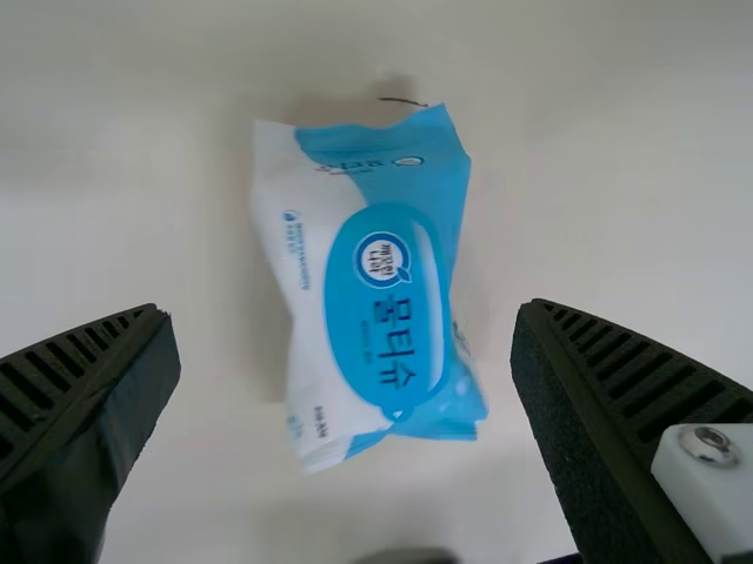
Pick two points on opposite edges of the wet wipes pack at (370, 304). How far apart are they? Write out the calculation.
Actual size: about 12.8 cm
Edge pixels: (355, 125), (382, 438)
Size in the image = sqrt((382 - 355)^2 + (438 - 125)^2) = 314 px
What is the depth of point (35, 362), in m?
0.087
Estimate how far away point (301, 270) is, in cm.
16.1
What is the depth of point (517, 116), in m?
0.217
